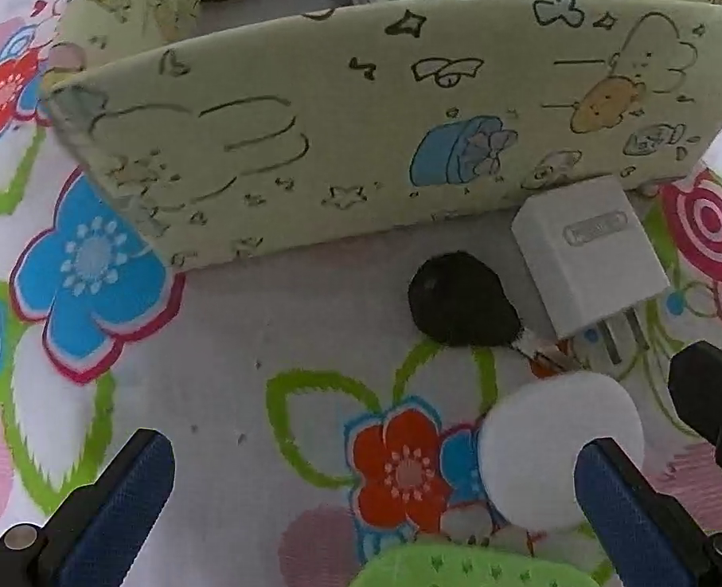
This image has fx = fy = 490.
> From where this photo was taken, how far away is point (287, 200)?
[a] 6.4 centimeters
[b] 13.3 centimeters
[b] 13.3 centimeters
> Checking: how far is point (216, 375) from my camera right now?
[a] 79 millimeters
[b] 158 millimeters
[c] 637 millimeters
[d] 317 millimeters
[b] 158 millimeters
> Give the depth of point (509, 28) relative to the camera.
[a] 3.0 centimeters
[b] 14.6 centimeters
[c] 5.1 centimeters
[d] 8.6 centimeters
[d] 8.6 centimeters
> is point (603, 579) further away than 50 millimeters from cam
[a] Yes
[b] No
[a] Yes
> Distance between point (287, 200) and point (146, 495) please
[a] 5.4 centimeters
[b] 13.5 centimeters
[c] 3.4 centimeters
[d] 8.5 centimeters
[d] 8.5 centimeters
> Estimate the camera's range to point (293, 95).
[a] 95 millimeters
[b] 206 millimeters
[a] 95 millimeters
